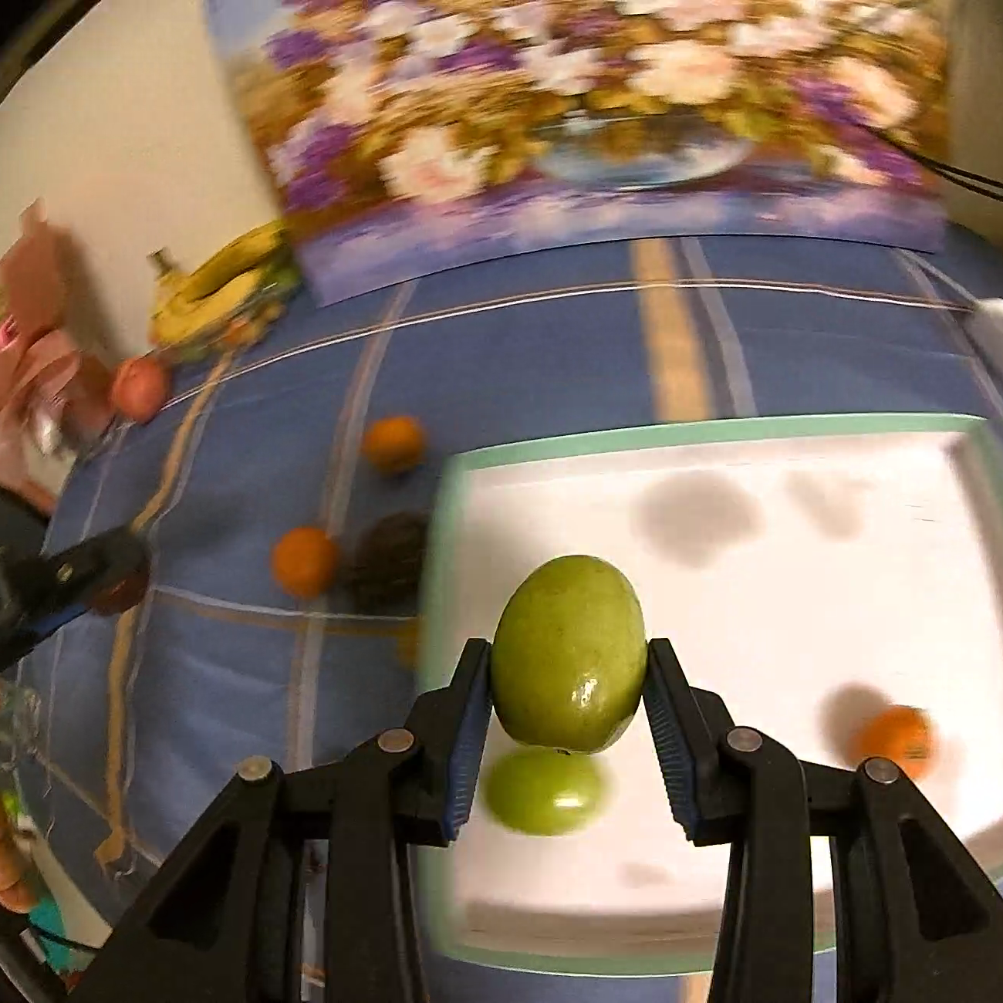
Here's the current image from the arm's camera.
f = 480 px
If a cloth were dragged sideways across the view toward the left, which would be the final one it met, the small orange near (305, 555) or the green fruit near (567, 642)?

the small orange

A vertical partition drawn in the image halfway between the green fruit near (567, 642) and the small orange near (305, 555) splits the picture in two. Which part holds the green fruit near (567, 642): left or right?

right

